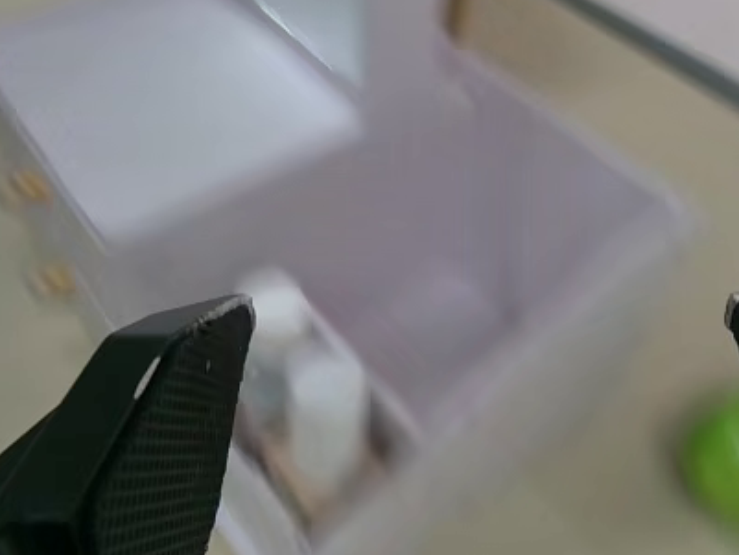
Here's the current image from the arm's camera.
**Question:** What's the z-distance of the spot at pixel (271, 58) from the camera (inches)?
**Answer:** 13.8 inches

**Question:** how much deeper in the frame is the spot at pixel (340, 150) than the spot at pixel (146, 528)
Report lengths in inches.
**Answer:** 8.9 inches

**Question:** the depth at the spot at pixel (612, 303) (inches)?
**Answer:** 10.2 inches

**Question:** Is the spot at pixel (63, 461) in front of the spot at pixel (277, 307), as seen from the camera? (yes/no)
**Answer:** Yes

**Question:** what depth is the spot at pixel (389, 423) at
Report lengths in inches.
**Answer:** 9.7 inches

